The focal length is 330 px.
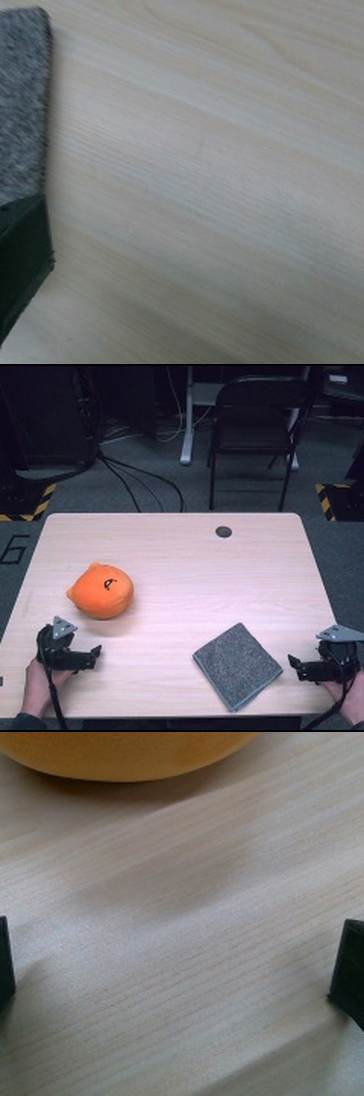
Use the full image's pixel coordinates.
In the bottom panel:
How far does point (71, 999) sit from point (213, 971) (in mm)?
45

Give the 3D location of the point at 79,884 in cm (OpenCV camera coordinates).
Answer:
(-3.7, -1.1, 11.4)

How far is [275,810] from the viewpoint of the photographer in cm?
13.7

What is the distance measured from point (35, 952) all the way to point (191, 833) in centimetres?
7.1

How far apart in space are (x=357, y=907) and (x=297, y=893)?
2.0cm

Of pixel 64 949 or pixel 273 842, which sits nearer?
pixel 64 949

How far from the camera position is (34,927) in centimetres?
10.6

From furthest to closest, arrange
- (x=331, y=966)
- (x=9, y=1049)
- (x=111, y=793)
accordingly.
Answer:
(x=111, y=793) → (x=331, y=966) → (x=9, y=1049)

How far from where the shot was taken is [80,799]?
0.130m

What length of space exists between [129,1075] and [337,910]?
0.286ft

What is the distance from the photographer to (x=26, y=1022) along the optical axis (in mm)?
93

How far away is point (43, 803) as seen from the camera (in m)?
0.127

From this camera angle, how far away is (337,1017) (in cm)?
10.5

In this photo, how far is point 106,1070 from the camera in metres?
0.091

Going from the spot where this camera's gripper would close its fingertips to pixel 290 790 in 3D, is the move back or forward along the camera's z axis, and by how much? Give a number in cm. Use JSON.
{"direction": "forward", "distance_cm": 2.7}

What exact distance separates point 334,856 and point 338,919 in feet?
0.083

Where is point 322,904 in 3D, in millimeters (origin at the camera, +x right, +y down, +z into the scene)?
(48, -3, 121)

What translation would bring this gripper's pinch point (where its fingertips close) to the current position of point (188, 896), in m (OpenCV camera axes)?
(0.006, -0.014, 0.003)

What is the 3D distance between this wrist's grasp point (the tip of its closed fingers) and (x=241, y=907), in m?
0.027

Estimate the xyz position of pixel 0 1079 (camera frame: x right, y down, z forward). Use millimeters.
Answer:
(-51, 47, 86)

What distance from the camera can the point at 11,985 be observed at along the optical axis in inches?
3.50

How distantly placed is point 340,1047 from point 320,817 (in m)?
0.085

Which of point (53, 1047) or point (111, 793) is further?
point (111, 793)

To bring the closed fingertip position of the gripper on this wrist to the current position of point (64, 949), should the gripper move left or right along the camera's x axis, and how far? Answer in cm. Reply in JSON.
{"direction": "left", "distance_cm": 3.4}

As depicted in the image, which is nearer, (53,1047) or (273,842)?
(53,1047)

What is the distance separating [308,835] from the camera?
0.435 ft

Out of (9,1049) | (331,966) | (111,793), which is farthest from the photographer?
(111,793)
